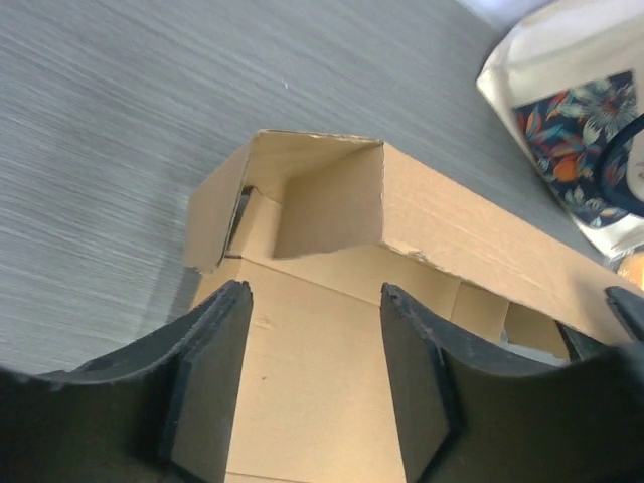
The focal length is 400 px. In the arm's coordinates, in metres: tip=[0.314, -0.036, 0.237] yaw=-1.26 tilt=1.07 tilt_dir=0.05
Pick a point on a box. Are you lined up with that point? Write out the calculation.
Box: pixel (345, 215)
Going straight down, the gripper lands at: (211, 294)
Offset right in the image ≈ 0.037 m
Offset up in the image ≈ 0.041 m
Image right, in the arm's axes = (cos(yaw), sin(yaw)) = (cos(-1.26), sin(-1.26)) = (0.306, -0.952)
Image up, in the arm's axes = (-sin(yaw), cos(yaw)) = (0.952, 0.306)
Move = offset right × image right + offset up × image up = 0.037 × (0.306, -0.952) + 0.041 × (0.952, 0.306) = (0.050, -0.023) m
New position = tip + move = (0.314, -0.036) + (0.050, -0.023) = (0.364, -0.059) m
Length of the move = √(0.050² + (-0.023)²) = 0.055 m
Lined up (within 0.02 m)? 0.055 ≥ 0.02, so no
